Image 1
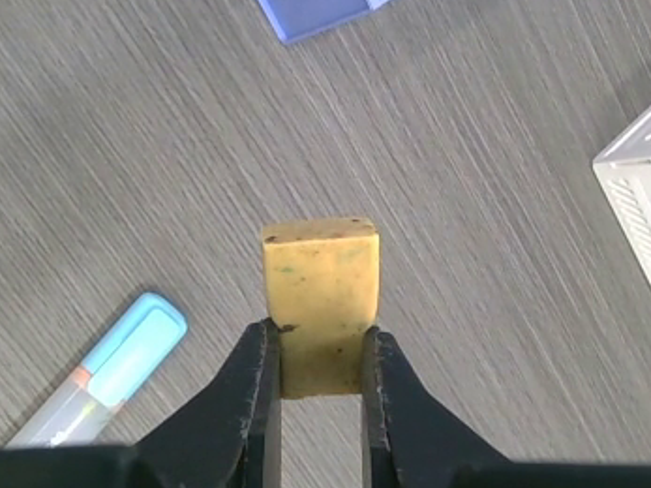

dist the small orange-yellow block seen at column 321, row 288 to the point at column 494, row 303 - 26.6 centimeters
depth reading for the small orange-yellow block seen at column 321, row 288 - 13.5 centimeters
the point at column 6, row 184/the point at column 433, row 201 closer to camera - The point at column 6, row 184
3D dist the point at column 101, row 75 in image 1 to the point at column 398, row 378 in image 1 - 22.5 centimeters
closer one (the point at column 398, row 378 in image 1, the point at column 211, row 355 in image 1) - The point at column 398, row 378 in image 1
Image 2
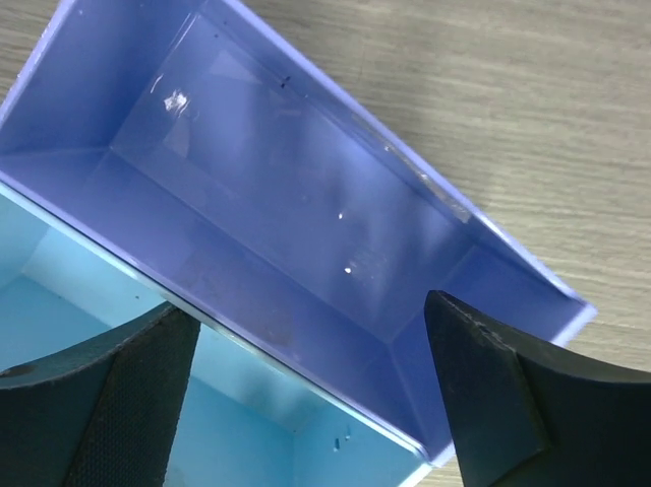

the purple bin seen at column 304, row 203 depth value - 18.4 centimeters
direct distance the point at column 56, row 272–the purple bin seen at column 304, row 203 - 12.2 centimeters
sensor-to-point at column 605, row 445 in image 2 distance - 6.1 centimeters
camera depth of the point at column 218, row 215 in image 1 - 31.5 centimeters
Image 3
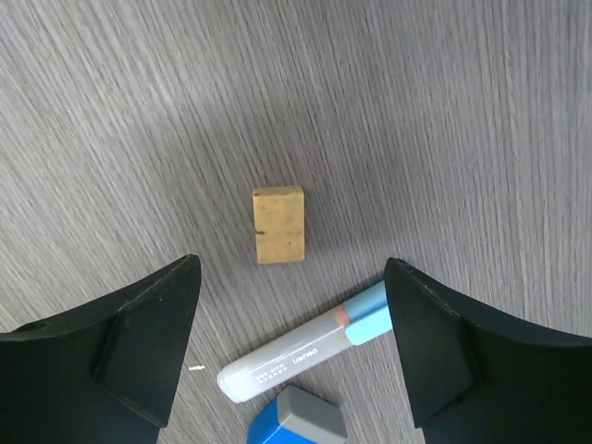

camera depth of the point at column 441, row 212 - 17.9 centimeters
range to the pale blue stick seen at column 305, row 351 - 18.5 centimeters
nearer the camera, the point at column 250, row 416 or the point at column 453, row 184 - The point at column 453, row 184
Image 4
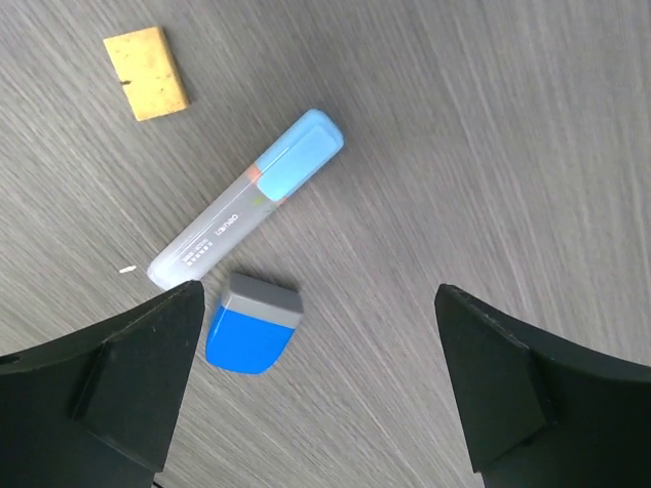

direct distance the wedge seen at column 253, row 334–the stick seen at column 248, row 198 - 7.5 centimeters
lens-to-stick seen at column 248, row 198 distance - 18.9 centimeters
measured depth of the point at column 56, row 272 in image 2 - 18.7 centimeters
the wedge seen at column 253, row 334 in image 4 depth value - 21.5 centimeters
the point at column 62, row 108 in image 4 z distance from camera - 17.1 centimeters
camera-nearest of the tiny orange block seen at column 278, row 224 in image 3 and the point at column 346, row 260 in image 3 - The tiny orange block seen at column 278, row 224 in image 3
